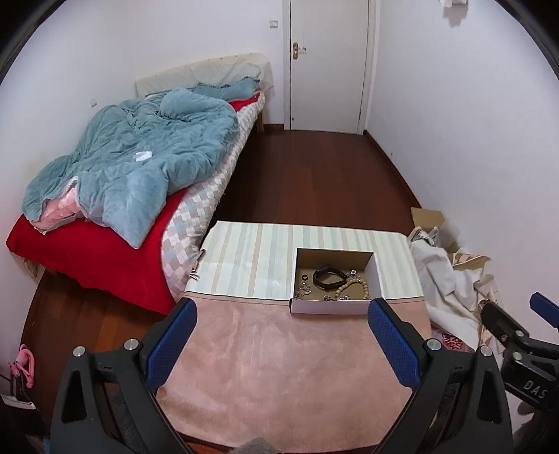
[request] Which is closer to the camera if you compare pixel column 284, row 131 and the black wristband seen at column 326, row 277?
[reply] black wristband seen at column 326, row 277
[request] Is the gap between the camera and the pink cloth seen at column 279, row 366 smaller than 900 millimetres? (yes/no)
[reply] Yes.
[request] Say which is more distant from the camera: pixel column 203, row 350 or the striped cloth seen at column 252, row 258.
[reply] striped cloth seen at column 252, row 258
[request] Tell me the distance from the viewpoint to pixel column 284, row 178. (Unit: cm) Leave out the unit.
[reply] 154.4
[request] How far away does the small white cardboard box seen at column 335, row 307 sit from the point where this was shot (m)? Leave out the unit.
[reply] 0.393
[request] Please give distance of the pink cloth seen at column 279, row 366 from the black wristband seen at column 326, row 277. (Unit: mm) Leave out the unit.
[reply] 226
